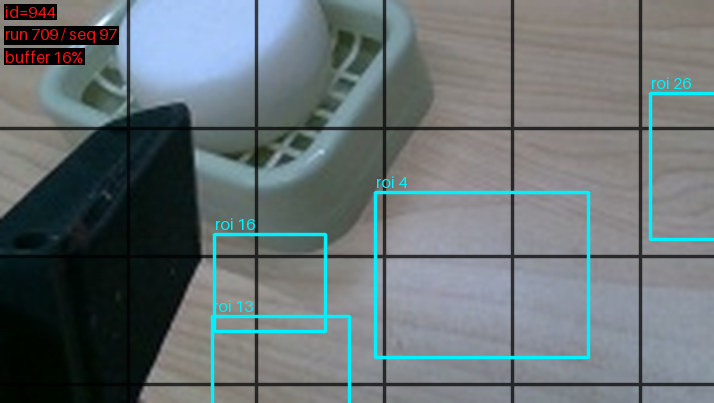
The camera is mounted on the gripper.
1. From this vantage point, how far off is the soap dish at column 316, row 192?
About 21.7 centimeters.
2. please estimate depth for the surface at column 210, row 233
About 24.7 centimeters.
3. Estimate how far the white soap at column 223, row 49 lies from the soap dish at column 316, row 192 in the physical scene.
About 5.0 centimeters.
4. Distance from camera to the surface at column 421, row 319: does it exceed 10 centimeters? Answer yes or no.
Yes.
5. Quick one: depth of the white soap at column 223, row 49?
About 21.8 centimeters.
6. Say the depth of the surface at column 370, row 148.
About 23.0 centimeters.
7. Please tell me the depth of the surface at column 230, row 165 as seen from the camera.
About 21.8 centimeters.
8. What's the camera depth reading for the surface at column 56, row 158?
About 28.4 centimeters.
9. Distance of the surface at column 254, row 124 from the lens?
About 22.4 centimeters.
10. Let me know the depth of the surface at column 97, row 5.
About 33.9 centimeters.
